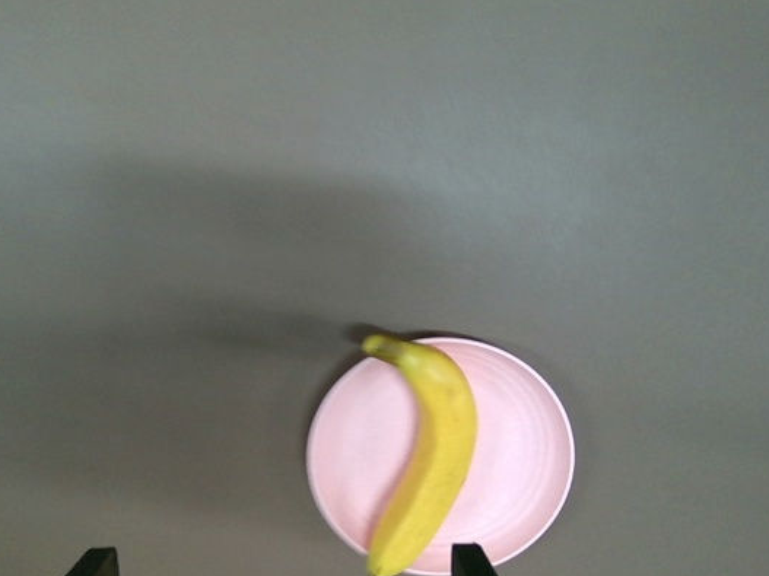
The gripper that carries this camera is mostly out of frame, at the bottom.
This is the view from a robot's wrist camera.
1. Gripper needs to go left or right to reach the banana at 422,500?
Right.
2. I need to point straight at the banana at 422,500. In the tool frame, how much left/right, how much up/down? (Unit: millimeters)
Right by 86mm, down by 80mm.
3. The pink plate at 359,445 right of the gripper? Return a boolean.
True
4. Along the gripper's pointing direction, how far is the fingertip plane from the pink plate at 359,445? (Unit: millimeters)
275mm.
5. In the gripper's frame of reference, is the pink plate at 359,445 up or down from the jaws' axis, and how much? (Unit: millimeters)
Down by 48mm.
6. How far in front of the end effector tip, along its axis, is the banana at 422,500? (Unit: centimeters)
24.3cm.
